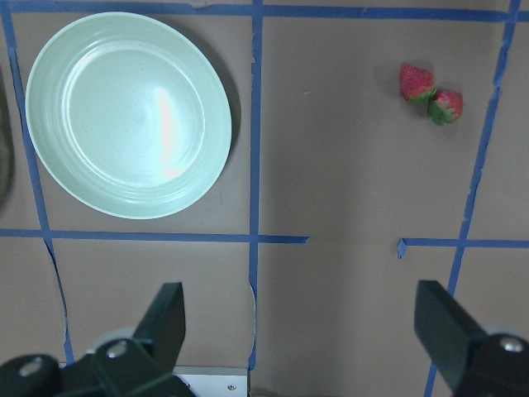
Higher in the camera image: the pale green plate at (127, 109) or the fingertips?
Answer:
the pale green plate at (127, 109)
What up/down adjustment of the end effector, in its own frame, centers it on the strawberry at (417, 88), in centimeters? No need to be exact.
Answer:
up: 10
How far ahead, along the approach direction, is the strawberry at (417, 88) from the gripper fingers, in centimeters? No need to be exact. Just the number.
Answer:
23
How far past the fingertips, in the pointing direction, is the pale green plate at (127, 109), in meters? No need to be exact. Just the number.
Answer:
0.25
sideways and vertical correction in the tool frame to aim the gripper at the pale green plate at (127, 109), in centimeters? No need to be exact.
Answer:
left: 16 / up: 8
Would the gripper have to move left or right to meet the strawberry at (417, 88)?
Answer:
right
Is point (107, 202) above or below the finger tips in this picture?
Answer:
above
